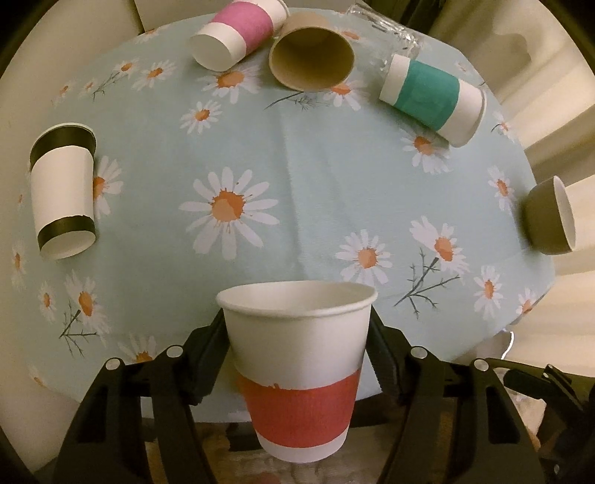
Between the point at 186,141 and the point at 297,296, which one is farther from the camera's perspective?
the point at 186,141

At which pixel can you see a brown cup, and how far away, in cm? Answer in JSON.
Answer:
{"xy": [312, 55], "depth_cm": 16.0}

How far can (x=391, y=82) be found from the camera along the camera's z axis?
0.479ft

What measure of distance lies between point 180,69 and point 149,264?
210mm

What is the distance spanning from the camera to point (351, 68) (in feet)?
0.48

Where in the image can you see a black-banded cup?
(63,197)

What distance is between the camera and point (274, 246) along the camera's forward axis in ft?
0.49

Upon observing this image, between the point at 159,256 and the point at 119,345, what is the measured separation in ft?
0.27

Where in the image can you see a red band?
(299,417)

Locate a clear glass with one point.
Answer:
(386,26)

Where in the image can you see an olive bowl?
(550, 216)

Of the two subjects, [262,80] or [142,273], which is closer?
[142,273]

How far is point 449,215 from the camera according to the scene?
172mm

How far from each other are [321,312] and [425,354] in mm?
46

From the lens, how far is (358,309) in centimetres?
8.1

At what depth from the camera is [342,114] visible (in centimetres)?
17.5

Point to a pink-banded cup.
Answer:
[234, 34]

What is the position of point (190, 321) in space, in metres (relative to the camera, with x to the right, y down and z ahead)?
(-0.073, 0.047, 0.136)

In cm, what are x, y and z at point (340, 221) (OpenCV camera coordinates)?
(2.8, -2.0, 15.9)

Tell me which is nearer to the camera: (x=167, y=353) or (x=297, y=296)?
(x=167, y=353)

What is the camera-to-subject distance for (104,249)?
134 mm

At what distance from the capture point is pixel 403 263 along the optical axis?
159mm

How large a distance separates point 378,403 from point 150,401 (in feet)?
0.58
